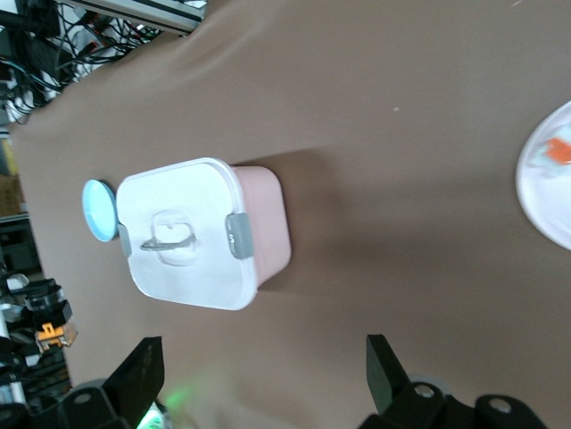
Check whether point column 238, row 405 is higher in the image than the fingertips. No.
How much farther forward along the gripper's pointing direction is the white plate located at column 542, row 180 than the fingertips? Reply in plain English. 23.7 cm forward.
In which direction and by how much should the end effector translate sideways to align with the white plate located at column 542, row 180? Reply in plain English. Something like 30.6 cm to the right.
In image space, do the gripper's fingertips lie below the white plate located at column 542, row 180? Yes.
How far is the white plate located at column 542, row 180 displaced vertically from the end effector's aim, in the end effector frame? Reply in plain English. Just 7.3 cm up.
